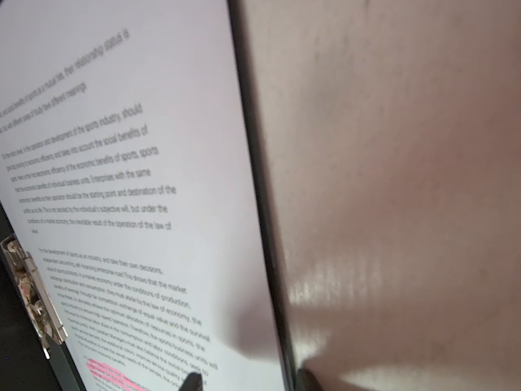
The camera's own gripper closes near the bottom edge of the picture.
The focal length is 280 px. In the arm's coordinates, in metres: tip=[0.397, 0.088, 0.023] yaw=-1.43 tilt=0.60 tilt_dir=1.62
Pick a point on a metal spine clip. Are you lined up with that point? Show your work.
Metal spine clip: pixel (42, 313)
Where the gripper would land if lowered straight down: (260, 364)
Error right in the image ≈ -0.196 m
Error up in the image ≈ -0.064 m (as if seen from straight overhead; perspective puts the point's pixel above the landing spot)
Image right, in the arm's axes = (cos(yaw), sin(yaw)) = (cos(-1.43), sin(-1.43)) = (0.140, -0.990)
Image up, in the arm's axes = (-sin(yaw), cos(yaw)) = (0.990, 0.140)
Move = error right · image right + error up · image up = -0.196 · (0.140, -0.990) + (-0.064) · (0.990, 0.140) = (-0.091, 0.185) m
New position = tip + move = (0.397, 0.088) + (-0.091, 0.185) = (0.306, 0.273) m
Length of the move = √((-0.091)² + 0.185²) = 0.206 m
Lined up (within 0.02 m)? 0.206 ≥ 0.02, so no
